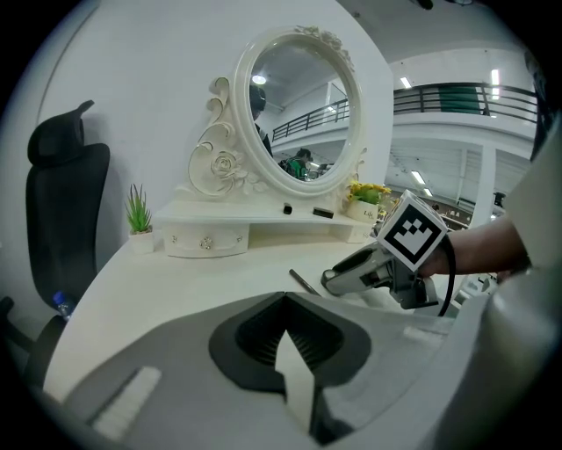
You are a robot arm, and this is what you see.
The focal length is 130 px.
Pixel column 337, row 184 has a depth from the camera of 47.6 centimetres.
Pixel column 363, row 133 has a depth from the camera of 44.9 centimetres.
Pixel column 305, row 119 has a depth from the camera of 383.5 centimetres.
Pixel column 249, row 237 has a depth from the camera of 36.9 centimetres.
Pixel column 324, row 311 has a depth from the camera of 7.3 centimetres.
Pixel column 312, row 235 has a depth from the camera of 48.0 centimetres.
